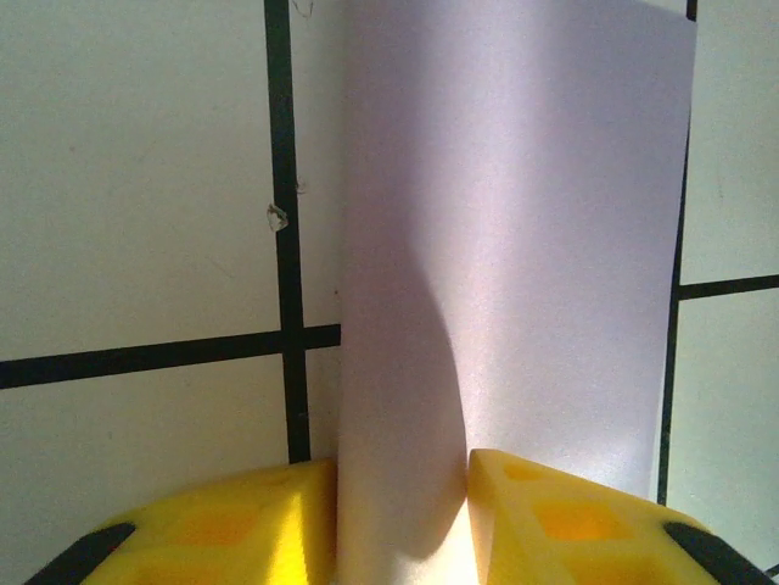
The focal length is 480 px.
The lateral correction needed for the lilac paper at pixel <517, 128> is to the right.
From the lens, the lilac paper at pixel <517, 128> is about 9 centimeters away.
In end-effector coordinates, the vertical delta from the gripper's pointing axis to the lilac paper at pixel <517, 128> is 6 centimeters up.
